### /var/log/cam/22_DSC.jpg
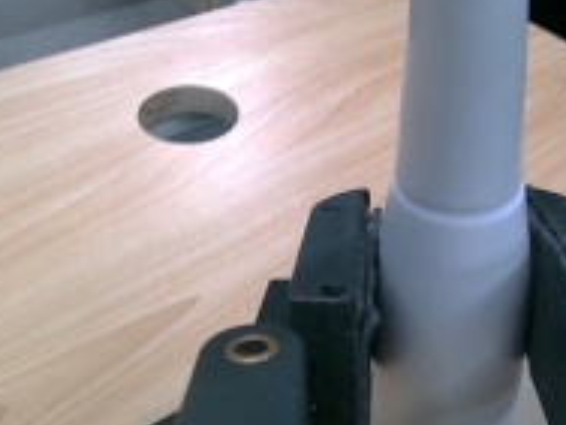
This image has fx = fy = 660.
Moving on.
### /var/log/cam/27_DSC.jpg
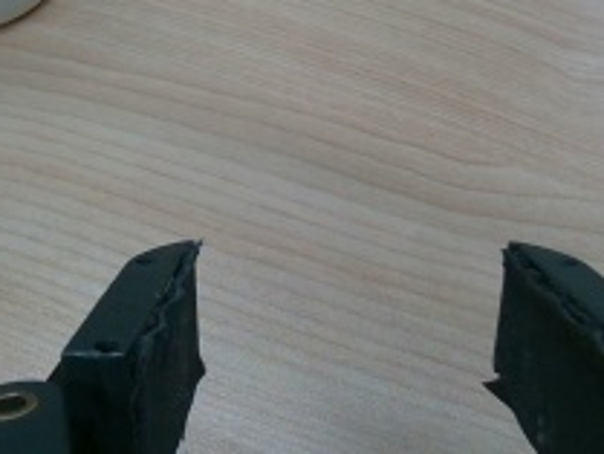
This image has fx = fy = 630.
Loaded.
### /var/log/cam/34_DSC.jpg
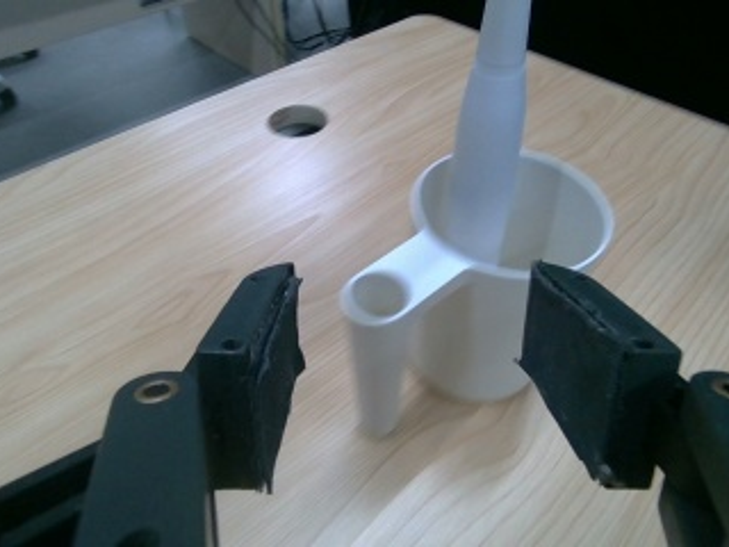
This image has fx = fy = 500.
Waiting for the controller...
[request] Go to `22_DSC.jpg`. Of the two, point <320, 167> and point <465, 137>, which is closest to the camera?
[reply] Point <465, 137>.
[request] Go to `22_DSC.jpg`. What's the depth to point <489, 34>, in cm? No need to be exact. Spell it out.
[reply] Eight centimetres.
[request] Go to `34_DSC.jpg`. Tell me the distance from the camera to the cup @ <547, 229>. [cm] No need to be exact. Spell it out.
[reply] Twenty-three centimetres.
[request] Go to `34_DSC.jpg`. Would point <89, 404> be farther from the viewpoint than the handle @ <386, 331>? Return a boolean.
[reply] True
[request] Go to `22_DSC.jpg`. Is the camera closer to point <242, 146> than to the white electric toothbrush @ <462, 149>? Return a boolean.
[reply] False
